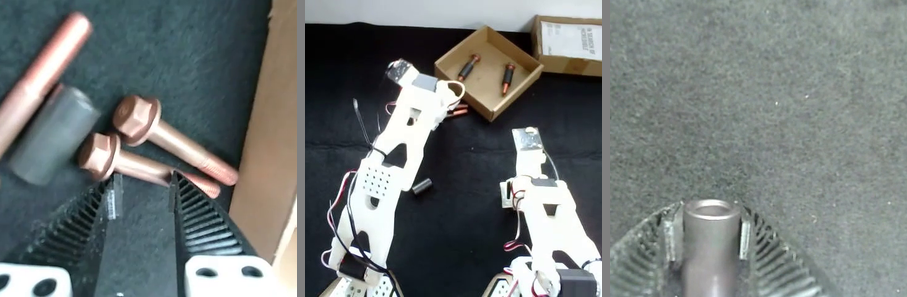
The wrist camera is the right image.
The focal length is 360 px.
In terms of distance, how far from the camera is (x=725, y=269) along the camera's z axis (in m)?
0.120

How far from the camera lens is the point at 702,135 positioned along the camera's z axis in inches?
5.33

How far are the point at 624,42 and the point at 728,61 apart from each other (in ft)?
0.124

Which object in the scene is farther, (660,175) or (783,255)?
(660,175)

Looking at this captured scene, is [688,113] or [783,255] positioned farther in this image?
[688,113]

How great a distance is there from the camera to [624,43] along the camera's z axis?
0.415 feet

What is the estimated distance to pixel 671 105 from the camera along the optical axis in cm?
13.2

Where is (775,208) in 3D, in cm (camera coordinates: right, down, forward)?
(0.6, 2.4, 14.3)

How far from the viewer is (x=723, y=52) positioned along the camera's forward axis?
131 mm

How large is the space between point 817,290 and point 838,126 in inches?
2.61

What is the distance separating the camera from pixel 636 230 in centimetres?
10.8

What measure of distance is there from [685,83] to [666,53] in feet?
0.043

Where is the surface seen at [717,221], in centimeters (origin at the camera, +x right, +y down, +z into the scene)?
(-1.3, 2.4, 11.6)

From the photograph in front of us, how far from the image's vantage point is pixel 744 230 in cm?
12.0

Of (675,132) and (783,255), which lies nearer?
(783,255)

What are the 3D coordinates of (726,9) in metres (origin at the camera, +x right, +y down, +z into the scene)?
(-0.011, -0.049, 0.128)

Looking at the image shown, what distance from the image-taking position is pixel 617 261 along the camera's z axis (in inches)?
3.72

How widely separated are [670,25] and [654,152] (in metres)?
0.046

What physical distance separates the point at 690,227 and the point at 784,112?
2.15 inches

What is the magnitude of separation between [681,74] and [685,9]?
2.2cm

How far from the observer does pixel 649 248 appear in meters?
0.102
